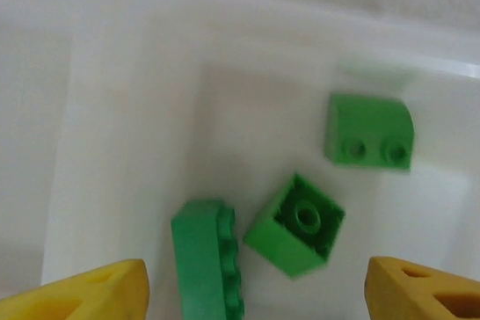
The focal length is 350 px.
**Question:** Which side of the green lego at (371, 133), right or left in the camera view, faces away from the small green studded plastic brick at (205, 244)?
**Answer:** right

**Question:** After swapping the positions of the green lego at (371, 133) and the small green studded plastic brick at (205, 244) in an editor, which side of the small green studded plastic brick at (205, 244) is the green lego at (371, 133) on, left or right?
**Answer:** left

